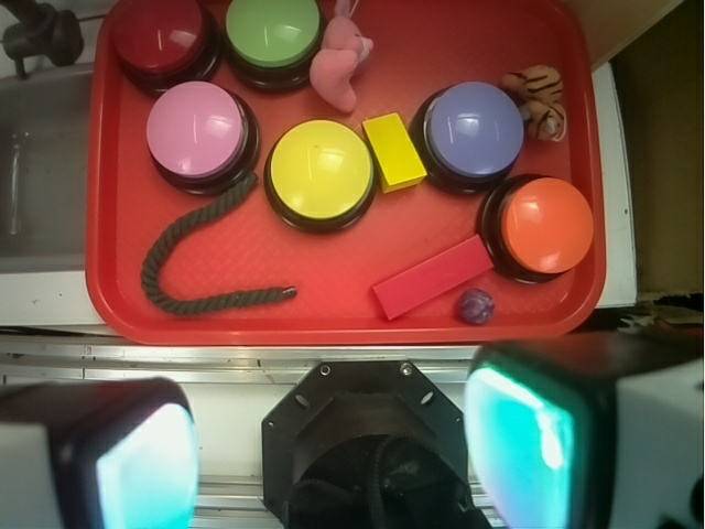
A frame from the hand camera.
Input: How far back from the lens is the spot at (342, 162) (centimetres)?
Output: 26 centimetres
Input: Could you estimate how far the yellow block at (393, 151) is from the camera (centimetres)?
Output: 28 centimetres
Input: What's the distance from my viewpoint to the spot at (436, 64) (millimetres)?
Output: 297 millimetres
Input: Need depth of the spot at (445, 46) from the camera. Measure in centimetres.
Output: 30 centimetres
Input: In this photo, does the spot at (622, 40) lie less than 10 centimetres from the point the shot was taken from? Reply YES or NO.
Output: NO
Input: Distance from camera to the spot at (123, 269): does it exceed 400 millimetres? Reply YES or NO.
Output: NO
